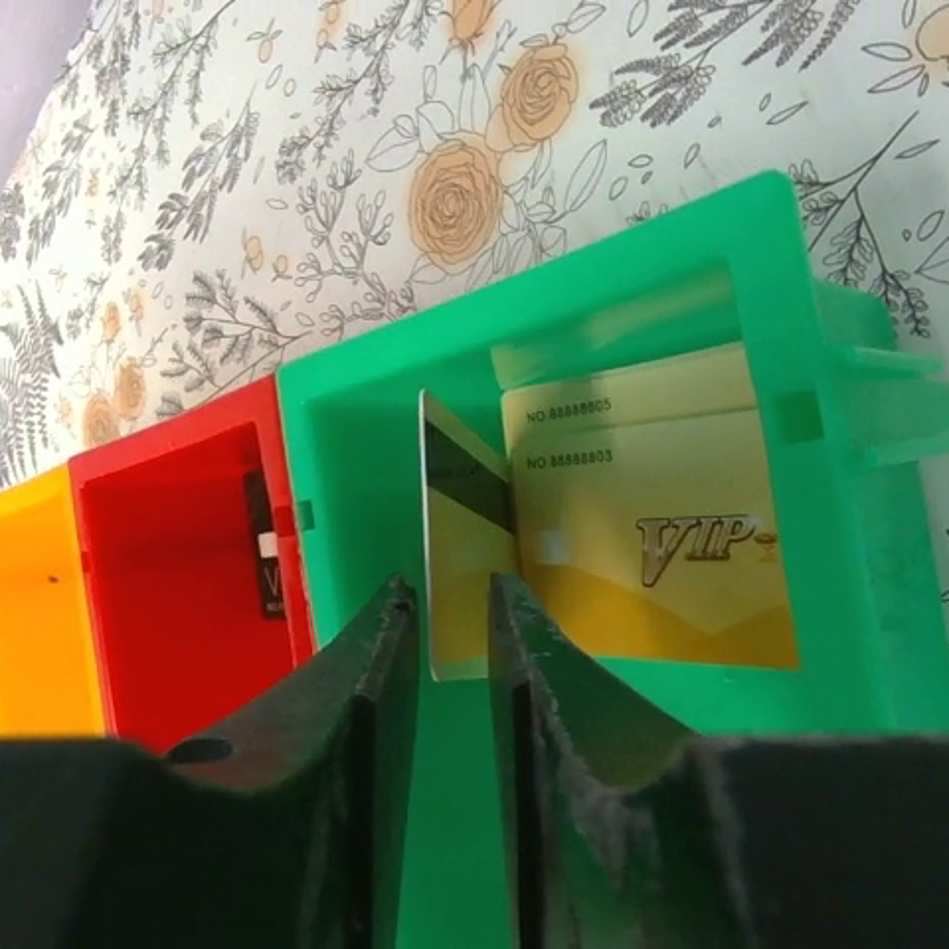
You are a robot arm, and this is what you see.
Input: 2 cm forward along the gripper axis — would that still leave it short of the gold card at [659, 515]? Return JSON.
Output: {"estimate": true}
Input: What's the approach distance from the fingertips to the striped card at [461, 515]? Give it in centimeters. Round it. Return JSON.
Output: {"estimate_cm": 3}
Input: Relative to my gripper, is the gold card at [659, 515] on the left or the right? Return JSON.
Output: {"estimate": "right"}
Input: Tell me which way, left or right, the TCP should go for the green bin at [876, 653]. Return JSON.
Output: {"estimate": "right"}
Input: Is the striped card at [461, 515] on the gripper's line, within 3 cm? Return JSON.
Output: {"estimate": true}
